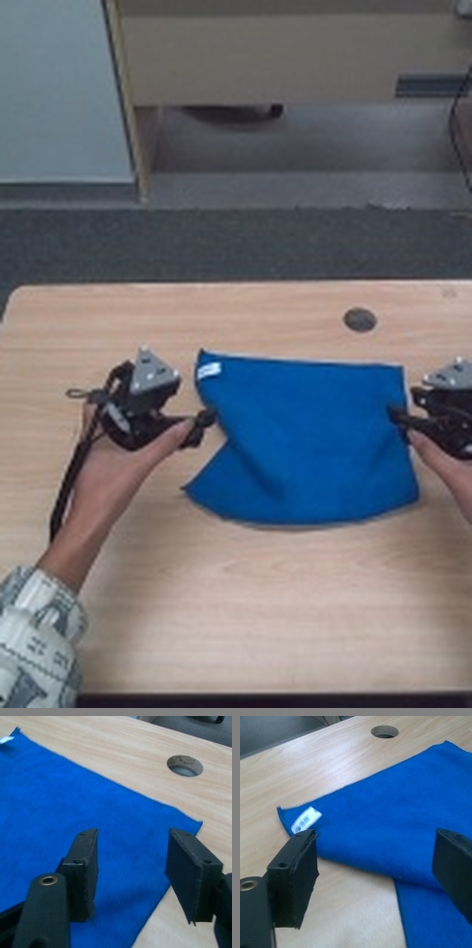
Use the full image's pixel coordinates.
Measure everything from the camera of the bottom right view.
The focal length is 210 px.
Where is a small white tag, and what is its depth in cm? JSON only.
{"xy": [307, 818], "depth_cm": 22.0}
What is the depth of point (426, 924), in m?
0.17
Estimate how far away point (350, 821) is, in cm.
23.7
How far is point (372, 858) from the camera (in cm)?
19.8
